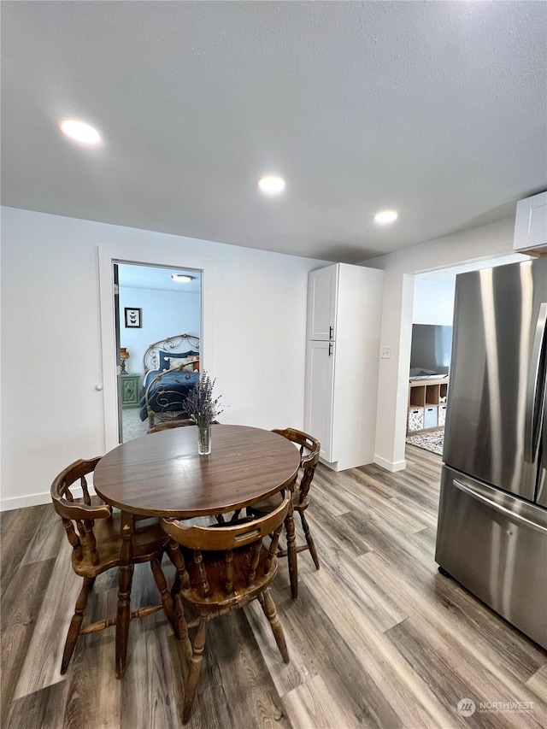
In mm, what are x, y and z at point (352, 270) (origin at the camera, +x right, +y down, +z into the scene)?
(853, -1014, 3195)

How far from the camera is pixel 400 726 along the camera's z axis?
1151mm

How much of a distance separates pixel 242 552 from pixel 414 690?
36.3 inches

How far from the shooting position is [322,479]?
10.4ft

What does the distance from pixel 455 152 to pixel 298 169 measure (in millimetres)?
792

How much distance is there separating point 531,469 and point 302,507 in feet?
4.01

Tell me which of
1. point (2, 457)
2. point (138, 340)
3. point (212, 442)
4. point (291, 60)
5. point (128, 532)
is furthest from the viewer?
point (138, 340)

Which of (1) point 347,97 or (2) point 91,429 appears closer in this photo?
(1) point 347,97

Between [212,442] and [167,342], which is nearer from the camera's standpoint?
[212,442]

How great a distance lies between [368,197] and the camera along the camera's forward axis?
200 cm

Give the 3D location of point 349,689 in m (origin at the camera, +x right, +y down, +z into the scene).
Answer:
(0.33, 1.40, 1.27)

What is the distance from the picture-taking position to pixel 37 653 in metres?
1.38

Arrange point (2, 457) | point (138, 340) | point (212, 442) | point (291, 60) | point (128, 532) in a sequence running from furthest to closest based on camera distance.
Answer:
point (138, 340) → point (2, 457) → point (212, 442) → point (128, 532) → point (291, 60)

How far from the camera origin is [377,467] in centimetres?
350

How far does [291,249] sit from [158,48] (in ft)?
7.68

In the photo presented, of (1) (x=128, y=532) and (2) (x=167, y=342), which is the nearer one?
(1) (x=128, y=532)

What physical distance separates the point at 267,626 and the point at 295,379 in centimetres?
246

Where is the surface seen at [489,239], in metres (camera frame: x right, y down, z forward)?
(1.75, -1.01, 2.40)

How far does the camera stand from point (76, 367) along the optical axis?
2.62m

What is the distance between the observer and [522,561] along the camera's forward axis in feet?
5.01

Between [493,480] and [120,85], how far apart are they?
256 cm

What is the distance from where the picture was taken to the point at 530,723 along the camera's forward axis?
46.8 inches

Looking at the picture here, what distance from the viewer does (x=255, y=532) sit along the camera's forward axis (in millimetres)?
1131
